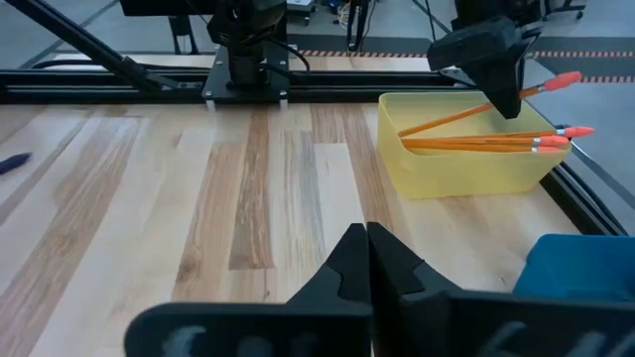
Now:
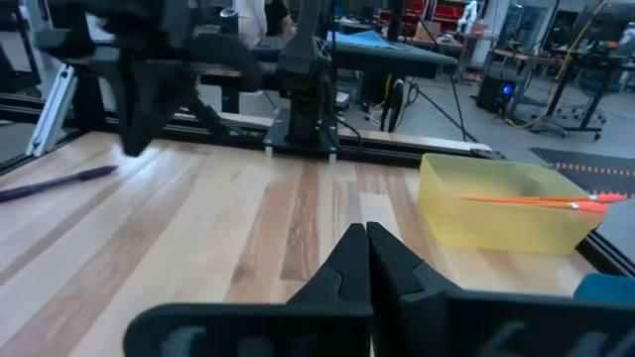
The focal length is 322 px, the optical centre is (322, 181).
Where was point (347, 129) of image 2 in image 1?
[300, 60]
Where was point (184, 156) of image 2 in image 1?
[112, 124]
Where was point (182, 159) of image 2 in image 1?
[110, 129]
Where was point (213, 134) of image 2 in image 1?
[143, 92]
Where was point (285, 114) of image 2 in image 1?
[224, 54]
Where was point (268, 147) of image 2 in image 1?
[209, 101]
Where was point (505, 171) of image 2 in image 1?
[470, 104]
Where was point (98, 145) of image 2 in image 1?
[7, 124]
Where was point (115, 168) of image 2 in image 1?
[30, 155]
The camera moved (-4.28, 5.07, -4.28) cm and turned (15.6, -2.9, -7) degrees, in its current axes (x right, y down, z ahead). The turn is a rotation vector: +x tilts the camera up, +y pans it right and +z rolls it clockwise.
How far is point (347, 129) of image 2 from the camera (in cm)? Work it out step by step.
Same point in image 1: (300, 60)
Lens distortion: small
Without the rotation = (300, 60) rotated by (-15.6, 2.9, 7) degrees = (326, 152)
Disparity in y = 152 - 129 = 23 px
Pixels from centre = 152 - 181 = -29 px
Depth = (focal length * move down - pixels from centre * move ahead) / disparity = (322 * 5.07 - (-29) * (-4.28)) / 23 = (1632.54 - 124.12) / 23 = 1508.42 / 23 = 65.6 cm
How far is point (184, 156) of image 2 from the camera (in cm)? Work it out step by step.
Same point in image 1: (112, 124)
Lens distortion: small
Without the rotation = (112, 124) rotated by (-15.6, 2.9, 7) degrees = (141, 190)
Disparity in x = 141 - 184 = -43 px
Pixels from centre = 141 - 322 = -181 px
Depth = (focal length * move right - pixels from centre * move ahead) / disparity = (322 * (-4.28) - (-181) * (-4.28)) / (-43) = (-1378.16 - 774.68) / (-43) = -2152.84 / (-43) = 50.1 cm
